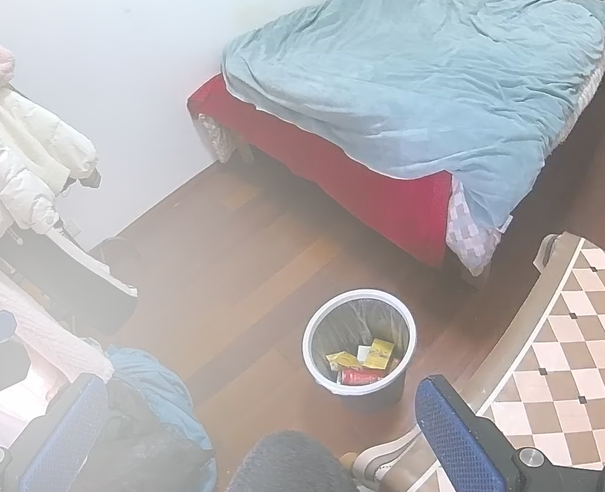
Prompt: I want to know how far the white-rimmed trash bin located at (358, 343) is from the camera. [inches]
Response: about 36.8 in

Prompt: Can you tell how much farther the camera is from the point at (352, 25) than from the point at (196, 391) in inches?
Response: about 20.8 in

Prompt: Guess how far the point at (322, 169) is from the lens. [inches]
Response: about 50.4 in

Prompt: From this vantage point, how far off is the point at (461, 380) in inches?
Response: about 35.2 in

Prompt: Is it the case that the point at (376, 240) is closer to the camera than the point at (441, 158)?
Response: no

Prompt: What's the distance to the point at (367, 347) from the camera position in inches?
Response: about 36.2 in

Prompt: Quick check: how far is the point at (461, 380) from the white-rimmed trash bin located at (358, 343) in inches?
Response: about 12.2 in

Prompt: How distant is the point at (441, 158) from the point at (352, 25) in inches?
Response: about 49.2 in

